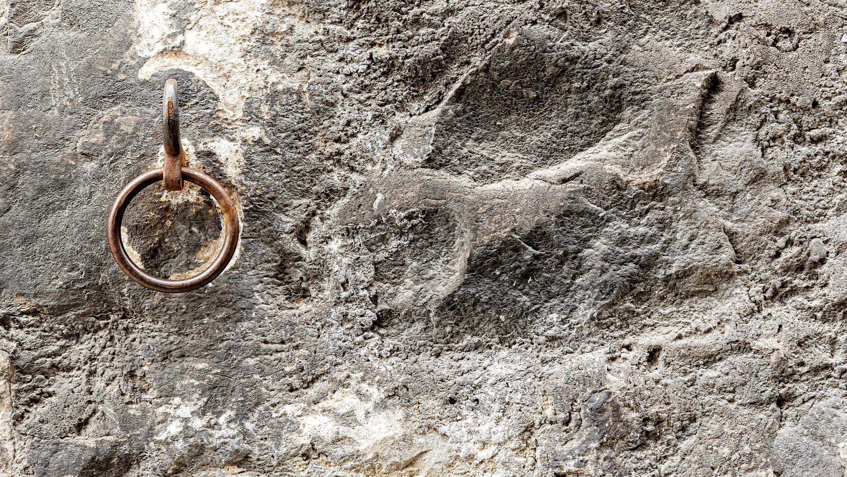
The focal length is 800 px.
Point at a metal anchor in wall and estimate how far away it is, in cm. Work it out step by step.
Pixel: (173, 184)
Endpoints: (171, 79), (174, 292)
Apparent span = sqrt((174 - 171)**2 + (292 - 79)**2) = 213 px
Real span ~ 19.5 cm
Distance from the camera = focal length * real span / apparent span = 800 * 19.5 / 213 = 73.2 cm
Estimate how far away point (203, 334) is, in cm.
80.6
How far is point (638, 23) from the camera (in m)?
0.815
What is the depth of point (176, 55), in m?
0.816
